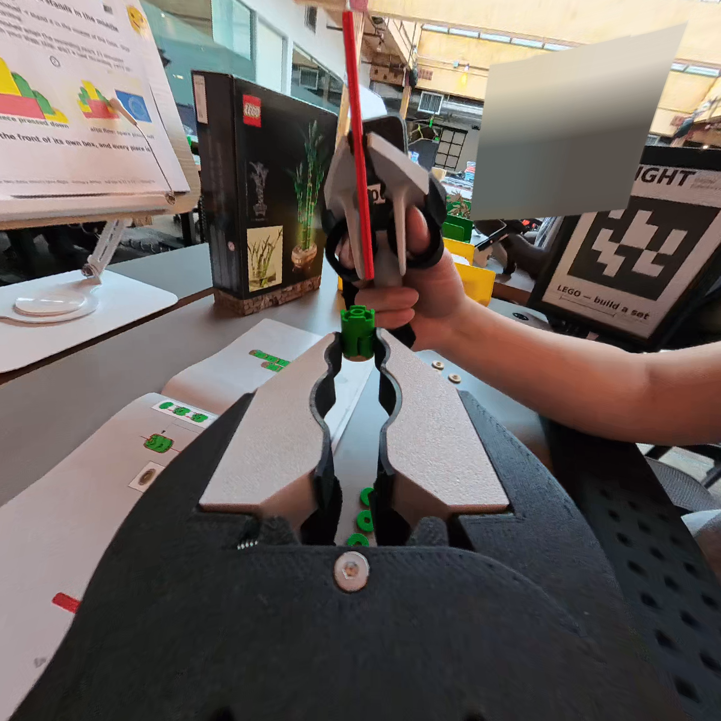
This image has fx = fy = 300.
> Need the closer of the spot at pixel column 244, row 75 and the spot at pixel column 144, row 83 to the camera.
spot at pixel column 144, row 83
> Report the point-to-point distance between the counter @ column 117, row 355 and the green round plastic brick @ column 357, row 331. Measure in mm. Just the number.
320
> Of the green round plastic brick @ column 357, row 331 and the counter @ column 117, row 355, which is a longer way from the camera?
counter
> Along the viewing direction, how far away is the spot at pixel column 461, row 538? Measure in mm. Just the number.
60
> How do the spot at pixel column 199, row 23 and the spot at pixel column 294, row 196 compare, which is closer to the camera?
spot at pixel column 294, row 196
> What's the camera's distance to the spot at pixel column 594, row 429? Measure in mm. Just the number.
314
